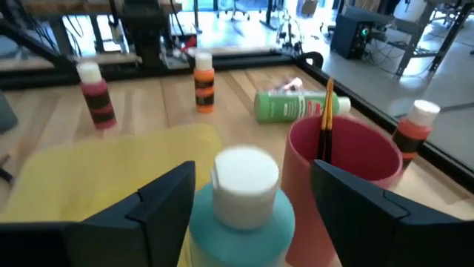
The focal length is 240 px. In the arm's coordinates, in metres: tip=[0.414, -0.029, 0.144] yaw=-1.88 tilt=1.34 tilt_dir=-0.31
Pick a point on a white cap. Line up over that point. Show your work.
White cap: at (241, 200)
Going straight down, the gripper lands at: (258, 172)
Gap right in the picture ≈ -0.009 m
Gap up in the picture ≈ -0.023 m
Picture right, in the arm's axes = (cos(yaw), sin(yaw)) = (cos(-1.88), sin(-1.88)) = (-0.304, -0.953)
Picture up, in the arm's axes = (-sin(yaw), cos(yaw)) = (0.953, -0.304)
Move = gap right · picture right + gap up · picture up = -0.009 · (-0.304, -0.953) + (-0.023) · (0.953, -0.304) = (-0.019, 0.016) m
New position = tip + move = (0.414, -0.029) + (-0.019, 0.016) = (0.395, -0.013) m
Length of the move = √((-0.019)² + 0.016²) = 0.025 m
Lined up before moving (within 0.02 m)? 0.025 ≥ 0.02, so no
